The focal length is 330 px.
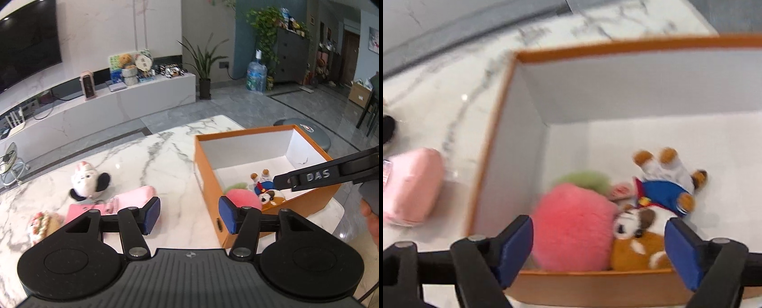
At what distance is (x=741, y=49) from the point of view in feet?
0.929

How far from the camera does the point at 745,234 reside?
28.2cm

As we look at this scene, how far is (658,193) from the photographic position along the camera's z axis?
27.6cm

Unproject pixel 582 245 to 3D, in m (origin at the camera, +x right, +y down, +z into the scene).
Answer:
(0.007, 0.071, 0.254)

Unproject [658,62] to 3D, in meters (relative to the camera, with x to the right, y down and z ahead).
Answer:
(0.081, -0.088, 0.308)

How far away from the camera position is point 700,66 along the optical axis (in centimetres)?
30.6

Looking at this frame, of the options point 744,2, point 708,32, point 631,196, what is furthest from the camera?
point 744,2

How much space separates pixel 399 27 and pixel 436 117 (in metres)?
1.258

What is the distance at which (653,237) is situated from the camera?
24.2 cm

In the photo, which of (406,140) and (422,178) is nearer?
(422,178)

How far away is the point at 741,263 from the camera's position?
8.2 centimetres

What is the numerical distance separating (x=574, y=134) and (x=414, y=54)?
1.315m

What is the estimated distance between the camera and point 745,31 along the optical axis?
104.5 cm

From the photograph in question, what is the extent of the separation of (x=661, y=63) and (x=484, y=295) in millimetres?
286

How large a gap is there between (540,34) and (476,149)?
0.235 metres

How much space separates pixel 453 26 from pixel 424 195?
1.348 metres

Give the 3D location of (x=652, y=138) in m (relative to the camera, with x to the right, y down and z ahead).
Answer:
(0.088, -0.017, 0.364)

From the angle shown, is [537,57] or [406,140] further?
[406,140]

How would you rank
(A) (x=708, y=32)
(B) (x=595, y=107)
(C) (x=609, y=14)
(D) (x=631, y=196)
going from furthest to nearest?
1. (C) (x=609, y=14)
2. (A) (x=708, y=32)
3. (B) (x=595, y=107)
4. (D) (x=631, y=196)

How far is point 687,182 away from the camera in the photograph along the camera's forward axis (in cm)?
28.8

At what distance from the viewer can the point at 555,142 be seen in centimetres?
38.7

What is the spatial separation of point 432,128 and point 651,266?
36.1 cm

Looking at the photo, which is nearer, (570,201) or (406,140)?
(570,201)
